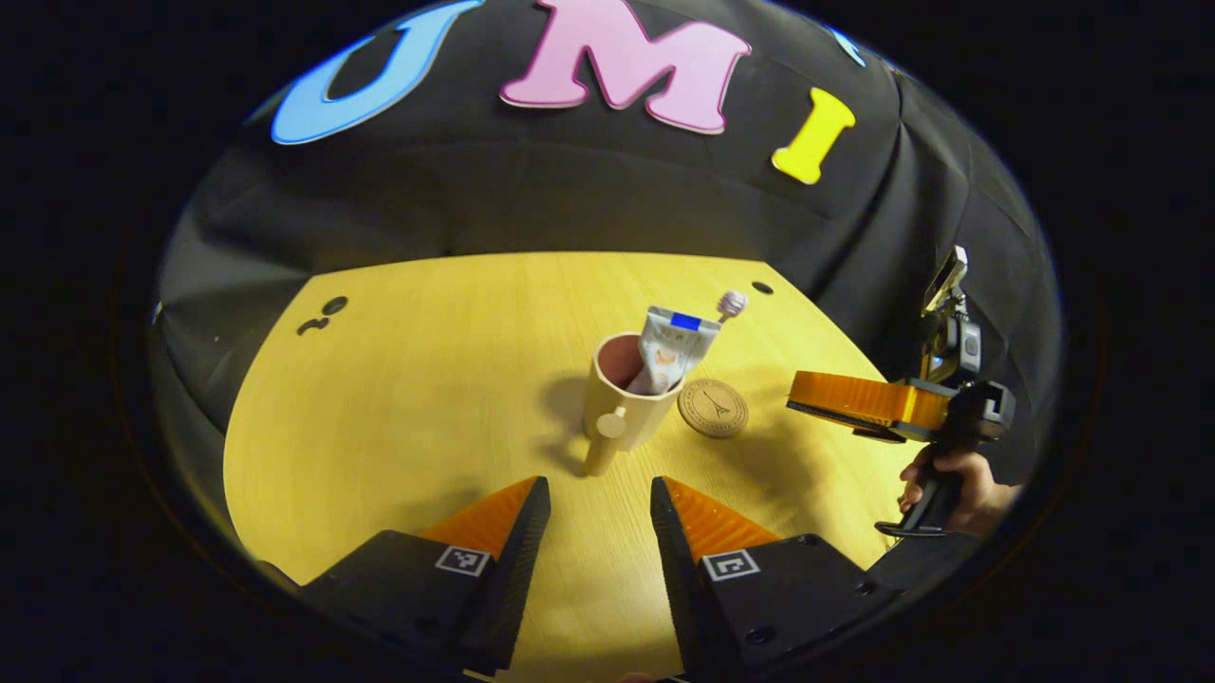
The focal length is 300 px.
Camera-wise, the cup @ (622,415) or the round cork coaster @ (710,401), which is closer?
the cup
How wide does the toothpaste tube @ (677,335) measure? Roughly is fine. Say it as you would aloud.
four centimetres
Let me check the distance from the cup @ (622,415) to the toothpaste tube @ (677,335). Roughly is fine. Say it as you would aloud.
eight centimetres
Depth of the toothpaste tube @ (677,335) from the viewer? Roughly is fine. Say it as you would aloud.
nineteen centimetres
